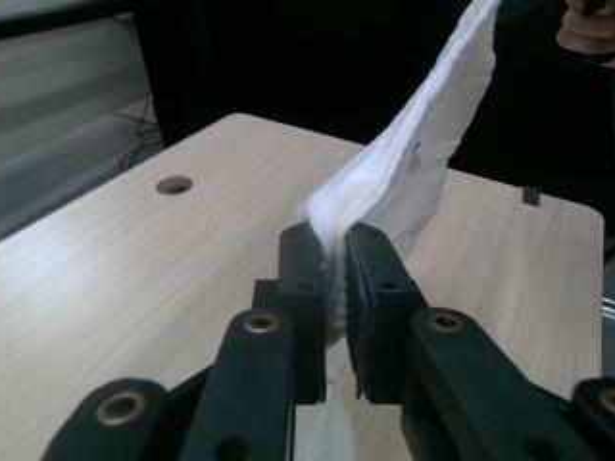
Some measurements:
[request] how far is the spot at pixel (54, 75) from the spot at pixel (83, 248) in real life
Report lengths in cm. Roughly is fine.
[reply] Best guess: 136 cm.
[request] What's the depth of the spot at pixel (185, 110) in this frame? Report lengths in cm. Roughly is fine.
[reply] 148 cm from the camera.
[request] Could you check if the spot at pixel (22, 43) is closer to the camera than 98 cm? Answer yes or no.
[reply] No.
